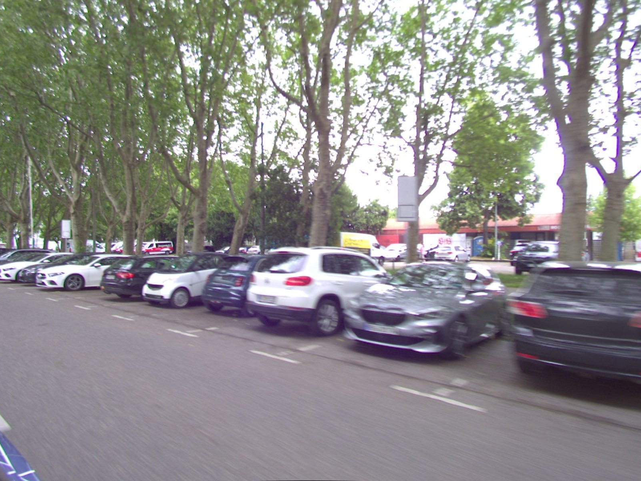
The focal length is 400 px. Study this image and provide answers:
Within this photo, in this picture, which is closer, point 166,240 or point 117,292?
point 117,292

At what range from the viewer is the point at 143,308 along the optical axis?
10947mm

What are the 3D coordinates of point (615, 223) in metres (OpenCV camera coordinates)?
(21.86, -1.26, 30.17)

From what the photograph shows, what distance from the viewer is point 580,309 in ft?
14.1

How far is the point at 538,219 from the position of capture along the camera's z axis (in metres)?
40.9

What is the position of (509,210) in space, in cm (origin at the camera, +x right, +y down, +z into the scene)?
(1667, -261, 3575)

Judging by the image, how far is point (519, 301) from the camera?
195 inches

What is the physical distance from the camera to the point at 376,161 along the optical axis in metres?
26.6

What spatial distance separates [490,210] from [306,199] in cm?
1862

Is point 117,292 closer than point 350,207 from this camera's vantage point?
Yes

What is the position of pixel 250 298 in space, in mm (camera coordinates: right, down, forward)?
(-1357, 1088, 7755)

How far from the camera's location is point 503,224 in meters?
41.5

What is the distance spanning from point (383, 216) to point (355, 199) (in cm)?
2268

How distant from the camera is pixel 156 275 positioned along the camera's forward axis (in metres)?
11.3

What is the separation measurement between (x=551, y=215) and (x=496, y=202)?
12.0m

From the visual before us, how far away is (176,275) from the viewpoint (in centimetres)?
1092

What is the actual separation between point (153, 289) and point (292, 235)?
1292 centimetres

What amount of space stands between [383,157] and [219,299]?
70.9 feet

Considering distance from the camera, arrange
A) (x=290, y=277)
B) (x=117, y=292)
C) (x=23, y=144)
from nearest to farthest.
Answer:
(x=290, y=277) → (x=117, y=292) → (x=23, y=144)

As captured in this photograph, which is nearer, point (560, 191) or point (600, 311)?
point (600, 311)

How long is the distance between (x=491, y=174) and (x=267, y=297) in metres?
15.9

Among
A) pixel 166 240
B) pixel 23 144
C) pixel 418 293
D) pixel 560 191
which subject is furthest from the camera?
pixel 166 240

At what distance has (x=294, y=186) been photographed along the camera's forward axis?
77.7 feet
